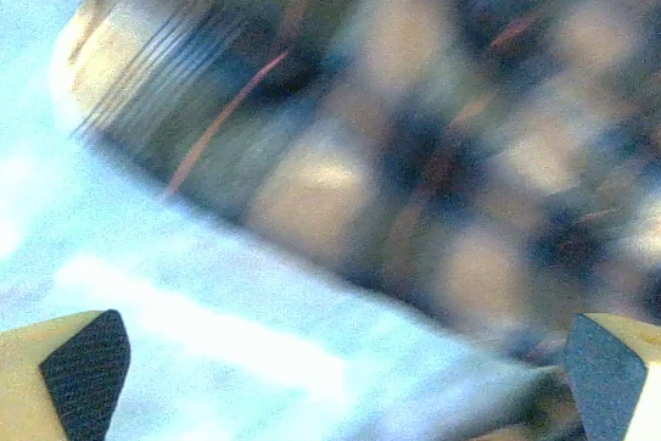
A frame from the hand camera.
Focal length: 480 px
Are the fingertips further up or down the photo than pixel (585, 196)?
In the photo, the fingertips appear further down.
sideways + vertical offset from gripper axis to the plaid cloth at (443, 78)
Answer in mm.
Move the gripper 56mm to the right and 24mm down.
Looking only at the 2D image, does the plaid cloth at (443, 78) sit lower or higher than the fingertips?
The plaid cloth at (443, 78) is higher in the 2D image.
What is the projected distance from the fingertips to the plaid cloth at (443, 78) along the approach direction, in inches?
The plaid cloth at (443, 78) is 7.9in ahead.
